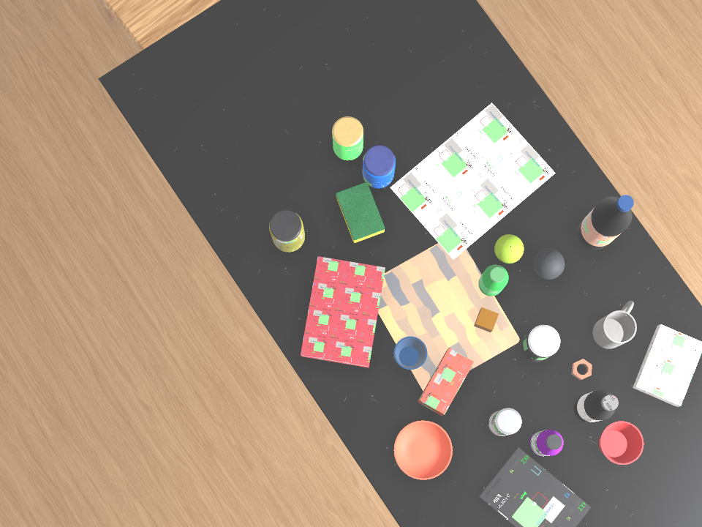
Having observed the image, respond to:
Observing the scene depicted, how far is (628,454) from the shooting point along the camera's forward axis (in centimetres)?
249.3

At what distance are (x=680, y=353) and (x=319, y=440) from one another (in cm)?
107.0

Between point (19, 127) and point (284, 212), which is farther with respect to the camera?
point (19, 127)

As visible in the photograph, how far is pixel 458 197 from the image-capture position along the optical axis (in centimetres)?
261.6

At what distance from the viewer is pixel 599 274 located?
2.588 metres

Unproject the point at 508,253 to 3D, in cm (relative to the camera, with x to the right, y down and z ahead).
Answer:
(33.4, -2.1, 254.1)

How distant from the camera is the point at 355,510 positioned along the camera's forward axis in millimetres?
3174

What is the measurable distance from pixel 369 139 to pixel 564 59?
977 mm

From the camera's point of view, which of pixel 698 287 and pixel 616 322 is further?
pixel 698 287

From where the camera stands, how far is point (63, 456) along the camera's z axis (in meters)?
3.200

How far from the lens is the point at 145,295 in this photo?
10.736 feet

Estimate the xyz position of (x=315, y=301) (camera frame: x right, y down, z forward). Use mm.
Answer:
(-75, 81, 2544)

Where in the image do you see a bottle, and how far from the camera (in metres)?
(493, 280), 2.464 metres

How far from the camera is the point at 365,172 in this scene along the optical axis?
2531 millimetres

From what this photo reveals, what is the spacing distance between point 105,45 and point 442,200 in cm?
127.9

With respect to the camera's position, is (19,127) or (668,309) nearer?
(668,309)

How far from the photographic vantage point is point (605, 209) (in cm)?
238.8

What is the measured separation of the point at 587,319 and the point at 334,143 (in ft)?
2.165
